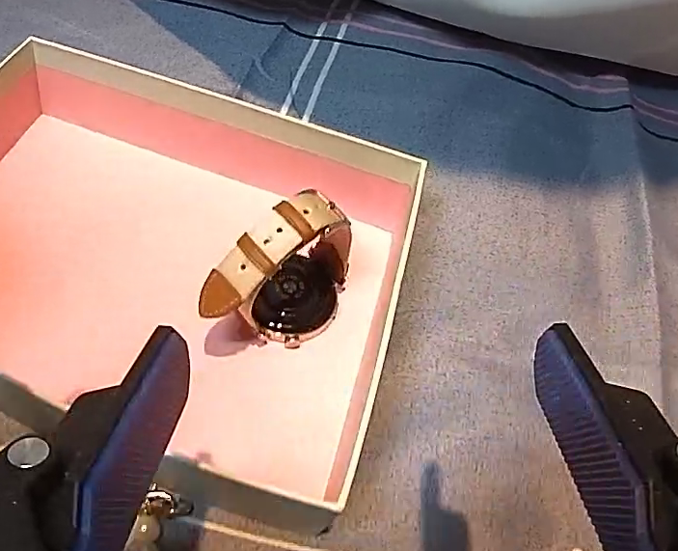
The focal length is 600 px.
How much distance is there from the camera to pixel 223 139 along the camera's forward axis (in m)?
0.26

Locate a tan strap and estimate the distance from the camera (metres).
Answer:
(252,261), 0.202 metres

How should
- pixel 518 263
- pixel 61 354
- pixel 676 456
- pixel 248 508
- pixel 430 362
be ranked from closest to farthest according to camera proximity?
pixel 676 456 < pixel 248 508 < pixel 61 354 < pixel 430 362 < pixel 518 263

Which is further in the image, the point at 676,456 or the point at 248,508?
the point at 248,508

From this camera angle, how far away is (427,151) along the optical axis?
31.1cm

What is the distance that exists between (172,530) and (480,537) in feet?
0.36

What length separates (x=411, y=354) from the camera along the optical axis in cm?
24.4

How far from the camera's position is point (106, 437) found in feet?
0.28

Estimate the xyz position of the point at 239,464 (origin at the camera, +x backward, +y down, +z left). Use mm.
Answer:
(-210, 70, 36)

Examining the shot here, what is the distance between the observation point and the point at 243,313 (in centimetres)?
22.0

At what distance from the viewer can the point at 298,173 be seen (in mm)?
268

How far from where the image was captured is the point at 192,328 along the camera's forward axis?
9.33 inches

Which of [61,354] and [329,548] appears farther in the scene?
[61,354]

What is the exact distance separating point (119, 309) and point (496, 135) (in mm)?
221

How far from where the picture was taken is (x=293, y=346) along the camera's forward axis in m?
0.24

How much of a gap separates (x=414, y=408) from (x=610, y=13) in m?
0.23

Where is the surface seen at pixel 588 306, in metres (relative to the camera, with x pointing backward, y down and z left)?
(-0.262, 0.017, -0.116)

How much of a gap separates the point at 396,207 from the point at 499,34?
153 millimetres
